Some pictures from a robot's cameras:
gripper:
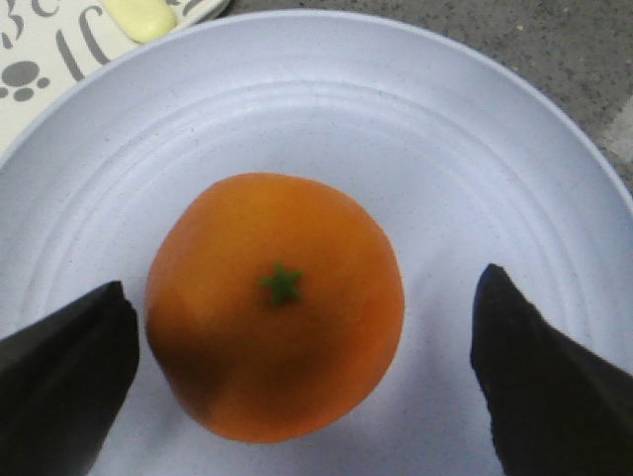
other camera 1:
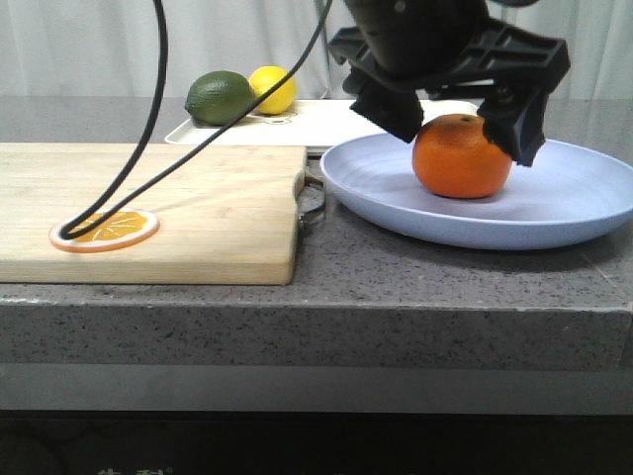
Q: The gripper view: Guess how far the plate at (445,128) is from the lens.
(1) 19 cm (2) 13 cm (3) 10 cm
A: 1
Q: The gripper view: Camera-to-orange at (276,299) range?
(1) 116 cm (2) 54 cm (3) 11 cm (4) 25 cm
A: 3
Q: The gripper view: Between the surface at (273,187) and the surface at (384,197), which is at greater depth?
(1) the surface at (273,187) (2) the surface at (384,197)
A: 2
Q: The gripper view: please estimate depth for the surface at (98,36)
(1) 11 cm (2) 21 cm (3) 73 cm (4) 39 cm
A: 2
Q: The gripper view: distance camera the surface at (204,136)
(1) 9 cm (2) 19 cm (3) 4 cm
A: 2
